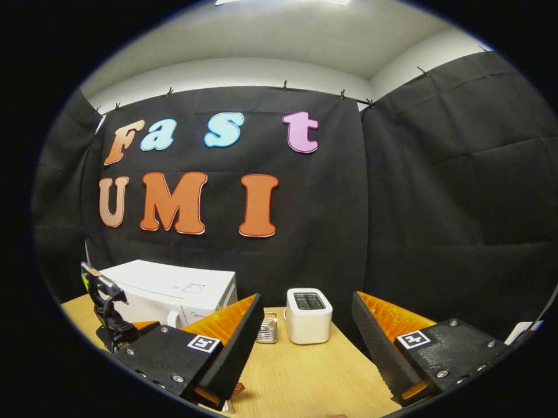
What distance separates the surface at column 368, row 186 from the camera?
It's 894 mm away.
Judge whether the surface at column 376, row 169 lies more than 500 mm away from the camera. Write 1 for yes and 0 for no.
1
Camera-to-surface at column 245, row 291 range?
I'd estimate 729 mm.
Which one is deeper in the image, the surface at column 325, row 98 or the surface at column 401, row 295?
The surface at column 325, row 98 is further.
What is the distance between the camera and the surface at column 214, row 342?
I'd say 67 mm.
